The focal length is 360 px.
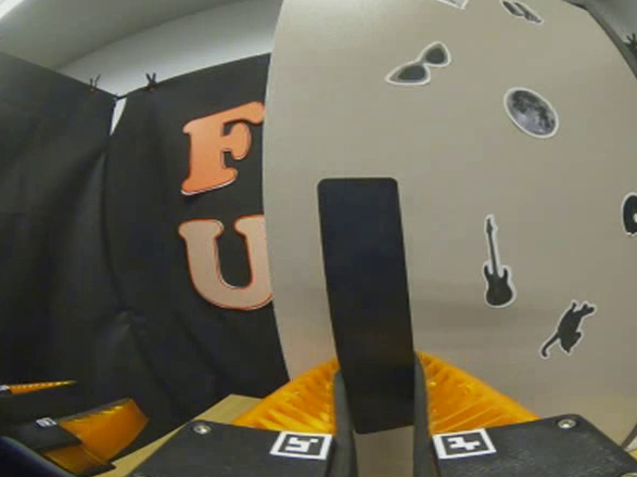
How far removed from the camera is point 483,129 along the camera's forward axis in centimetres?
18.4

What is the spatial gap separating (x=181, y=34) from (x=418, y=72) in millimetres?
1684

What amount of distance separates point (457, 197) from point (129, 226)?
3.377 feet

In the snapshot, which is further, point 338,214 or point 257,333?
point 257,333

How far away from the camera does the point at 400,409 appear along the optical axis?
0.435 feet

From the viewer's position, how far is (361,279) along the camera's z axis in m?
0.13

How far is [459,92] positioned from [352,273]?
152 millimetres

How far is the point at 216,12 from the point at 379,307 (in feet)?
5.95

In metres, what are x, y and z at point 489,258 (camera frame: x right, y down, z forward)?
(0.096, 0.014, 0.177)

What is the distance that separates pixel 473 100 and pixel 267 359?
93.1 centimetres

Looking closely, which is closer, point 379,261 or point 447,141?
point 379,261

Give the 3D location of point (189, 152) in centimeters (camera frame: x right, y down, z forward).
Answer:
(-38.9, -27.7, 93.7)

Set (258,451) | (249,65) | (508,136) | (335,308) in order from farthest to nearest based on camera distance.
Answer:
(249,65) → (508,136) → (335,308) → (258,451)

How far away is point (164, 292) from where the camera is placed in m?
0.97

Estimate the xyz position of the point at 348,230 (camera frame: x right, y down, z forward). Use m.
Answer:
(0.012, -0.004, 0.132)

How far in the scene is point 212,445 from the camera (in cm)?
7.0

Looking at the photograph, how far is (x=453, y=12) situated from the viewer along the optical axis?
19.3cm

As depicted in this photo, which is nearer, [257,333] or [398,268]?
[398,268]

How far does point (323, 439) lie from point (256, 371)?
3.201 ft

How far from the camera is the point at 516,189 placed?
0.592 feet

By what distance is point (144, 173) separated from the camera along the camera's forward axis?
98.0 centimetres

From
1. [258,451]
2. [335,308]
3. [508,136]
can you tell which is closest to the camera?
[258,451]

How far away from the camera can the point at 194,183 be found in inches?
36.99
